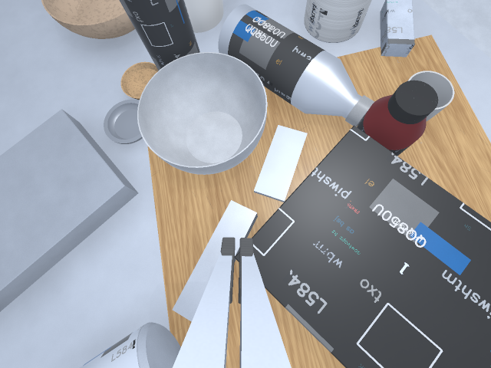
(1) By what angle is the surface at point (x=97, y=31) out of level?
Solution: about 78 degrees
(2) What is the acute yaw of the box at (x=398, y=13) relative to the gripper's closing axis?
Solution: about 85 degrees
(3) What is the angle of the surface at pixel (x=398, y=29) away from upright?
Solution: about 90 degrees
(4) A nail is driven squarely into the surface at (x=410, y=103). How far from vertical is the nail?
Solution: about 0 degrees
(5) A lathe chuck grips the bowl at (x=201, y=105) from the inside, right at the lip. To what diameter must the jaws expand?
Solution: about 12.2 centimeters
